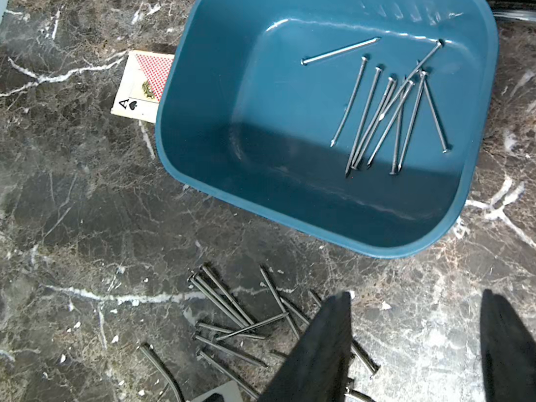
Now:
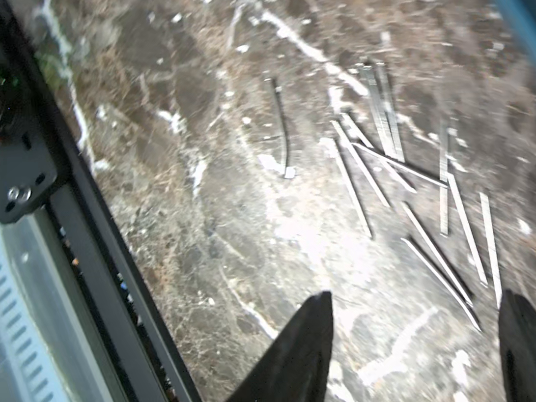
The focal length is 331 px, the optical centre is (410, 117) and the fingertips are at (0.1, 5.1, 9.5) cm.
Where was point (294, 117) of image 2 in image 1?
[171, 357]
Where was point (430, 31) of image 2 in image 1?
[221, 215]
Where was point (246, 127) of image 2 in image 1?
[144, 397]
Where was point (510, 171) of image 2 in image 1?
[318, 262]
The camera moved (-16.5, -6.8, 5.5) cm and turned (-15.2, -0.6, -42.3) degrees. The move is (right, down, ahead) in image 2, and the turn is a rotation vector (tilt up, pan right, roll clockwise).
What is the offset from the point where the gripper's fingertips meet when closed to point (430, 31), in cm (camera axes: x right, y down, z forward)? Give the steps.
Match in image 1: (221, 215)
Lens distortion: small
With the camera's turn undone = (221, 215) rotated by (15.2, 0.6, 42.3) degrees = (237, -19)
Shift in x = 237 - 430 = -193 px
Pixels from centre = 237 - 410 = -173 px
Depth = (focal length * move right - pixels from centre * move ahead) / shift = (331 * (-16.5) - (-173) * 5.5) / (-193) = (-5461.5 - (-951.5)) / (-193) = -4510 / (-193) = 23.4 cm
Right of the camera ~ 1.4 cm
Down from the camera ~ -5.7 cm
From the fingertips = (right, down, depth) - fingertips = (1.4, -5.7, 23.4) - (0.1, 5.1, 9.5) = (1.3, -10.8, 13.9) cm
If I closed now, would that point be between the fingertips? no
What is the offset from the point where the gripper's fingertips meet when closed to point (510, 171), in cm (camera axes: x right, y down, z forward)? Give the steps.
Match in image 1: (318, 262)
Lens distortion: small
With the camera's turn undone = (318, 262) rotated by (15.2, 0.6, 42.3) degrees = (286, 82)
Shift in x = 286 - 510 = -224 px
Pixels from centre = 286 - 410 = -124 px
Depth = (focal length * move right - pixels from centre * move ahead) / shift = (331 * (-16.5) - (-124) * 5.5) / (-224) = (-5461.5 - (-682)) / (-224) = -4779.5 / (-224) = 21.3 cm
Right of the camera ~ 6.4 cm
Down from the camera ~ 3.2 cm
From the fingertips = (right, down, depth) - fingertips = (6.4, 3.2, 21.3) - (0.1, 5.1, 9.5) = (6.3, -1.9, 11.8) cm
If I closed now, would that point be between the fingertips? no
